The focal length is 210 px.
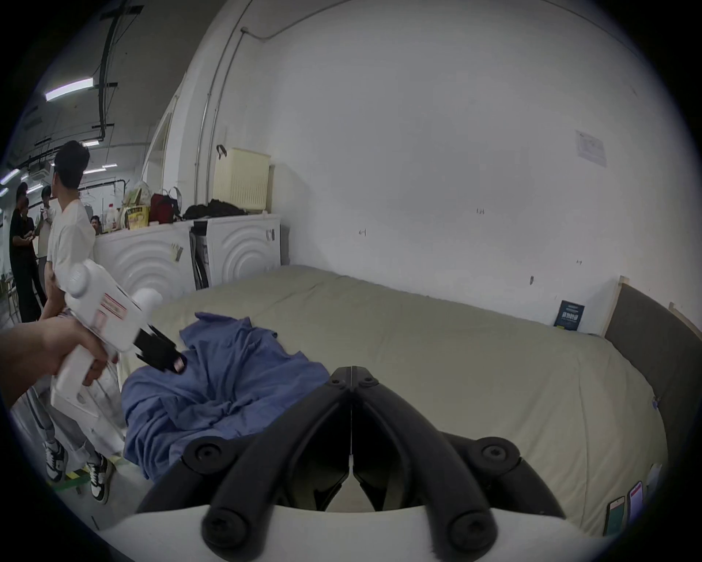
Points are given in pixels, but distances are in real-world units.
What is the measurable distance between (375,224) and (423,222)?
0.282 meters

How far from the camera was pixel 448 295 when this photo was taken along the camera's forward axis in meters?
1.035

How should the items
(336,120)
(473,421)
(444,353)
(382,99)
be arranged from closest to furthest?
1. (473,421)
2. (444,353)
3. (382,99)
4. (336,120)

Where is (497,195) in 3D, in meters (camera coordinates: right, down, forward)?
(0.714, -0.418, 0.794)

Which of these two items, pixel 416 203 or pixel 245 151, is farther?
pixel 245 151

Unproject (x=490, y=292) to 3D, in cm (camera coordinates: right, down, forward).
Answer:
(72.0, 5.5, 91.5)

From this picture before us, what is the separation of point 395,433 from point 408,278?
1123mm

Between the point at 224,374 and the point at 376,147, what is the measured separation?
126.7cm

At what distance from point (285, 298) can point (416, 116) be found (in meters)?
1.174

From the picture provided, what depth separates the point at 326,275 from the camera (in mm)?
1196

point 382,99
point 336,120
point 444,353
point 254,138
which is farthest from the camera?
point 254,138

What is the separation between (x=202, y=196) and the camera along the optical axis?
59.34 inches

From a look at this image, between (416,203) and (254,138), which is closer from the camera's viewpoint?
(416,203)

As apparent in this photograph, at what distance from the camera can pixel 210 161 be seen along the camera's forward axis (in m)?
1.454

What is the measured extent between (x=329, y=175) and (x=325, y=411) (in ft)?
4.585

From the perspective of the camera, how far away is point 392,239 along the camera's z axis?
3.723ft

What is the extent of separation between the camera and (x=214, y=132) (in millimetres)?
1364

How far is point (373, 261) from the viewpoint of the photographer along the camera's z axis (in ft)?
4.026

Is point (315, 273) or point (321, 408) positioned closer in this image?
point (321, 408)

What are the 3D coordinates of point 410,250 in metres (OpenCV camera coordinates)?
(0.323, -0.172, 1.099)

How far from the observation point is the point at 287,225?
1536mm

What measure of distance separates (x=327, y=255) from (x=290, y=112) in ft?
4.081

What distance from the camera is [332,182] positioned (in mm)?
1250
